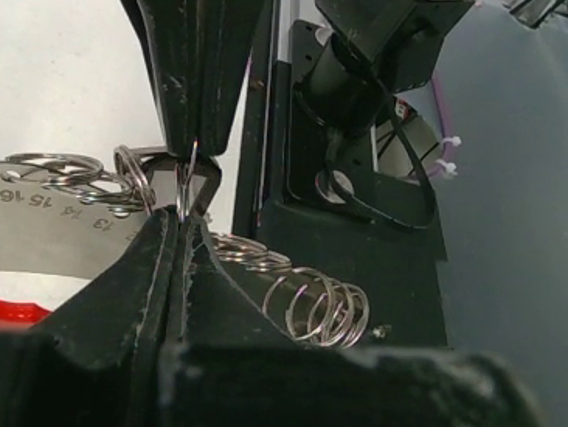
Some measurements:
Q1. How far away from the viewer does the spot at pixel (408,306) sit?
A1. Approximately 16.6 in

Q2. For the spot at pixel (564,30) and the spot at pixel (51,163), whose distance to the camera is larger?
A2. The spot at pixel (564,30)

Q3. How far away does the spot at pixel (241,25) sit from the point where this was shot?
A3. Approximately 4.5 in

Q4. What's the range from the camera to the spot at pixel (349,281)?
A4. Approximately 16.2 in

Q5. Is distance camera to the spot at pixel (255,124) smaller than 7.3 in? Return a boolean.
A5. False

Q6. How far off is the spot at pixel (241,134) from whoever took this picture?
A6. Approximately 17.6 in

